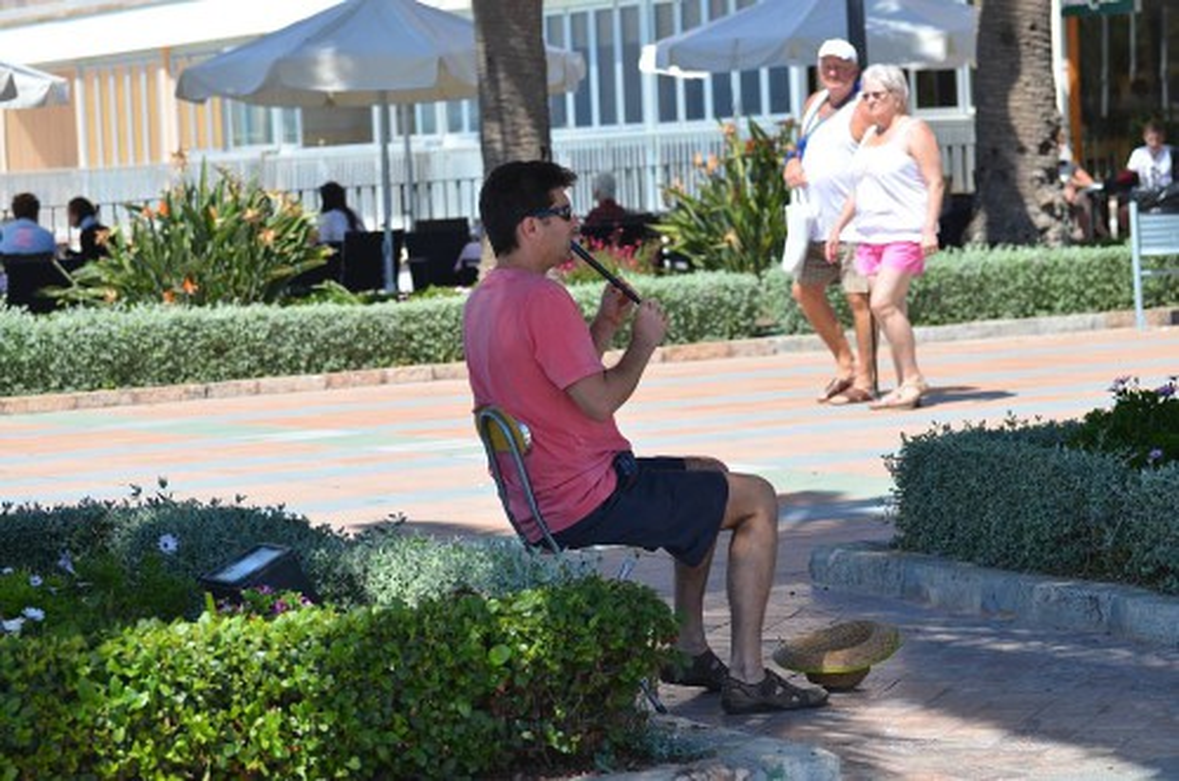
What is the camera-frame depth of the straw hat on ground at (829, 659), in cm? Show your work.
Edges: (781, 667), (898, 629)
Physical span across the line of sight ≈ 32.4 cm
Span in pixels = sqrt((898 - 781)^2 + (667 - 629)^2) = 123 px
Focal length ≈ 2870 px
Distance from the camera = focal length * physical span / span in pixels = 2870 * 32.4 / 123 = 756.0 cm
